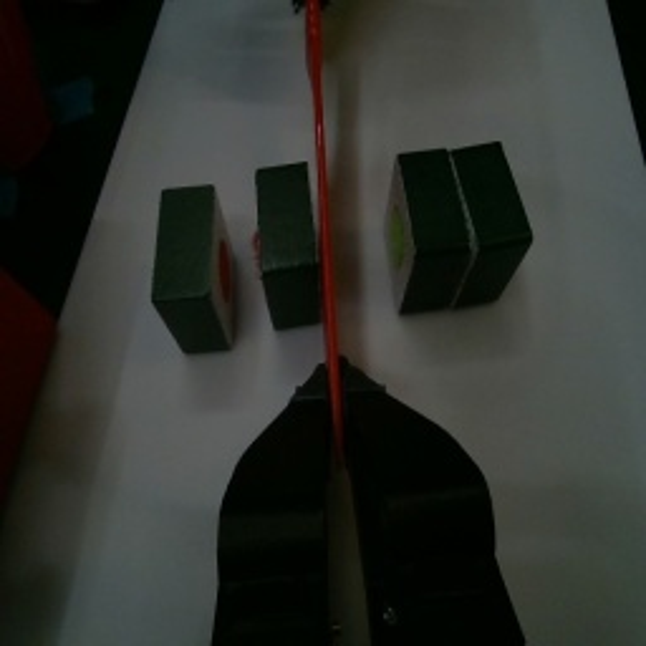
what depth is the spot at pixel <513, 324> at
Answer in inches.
5.8 inches
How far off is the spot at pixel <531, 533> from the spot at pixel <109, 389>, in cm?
15.3 centimetres
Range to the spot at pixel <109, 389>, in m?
0.145 metres
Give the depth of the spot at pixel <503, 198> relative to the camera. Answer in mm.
126 millimetres
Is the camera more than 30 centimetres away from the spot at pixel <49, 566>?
No
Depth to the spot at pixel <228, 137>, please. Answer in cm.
17.9 centimetres
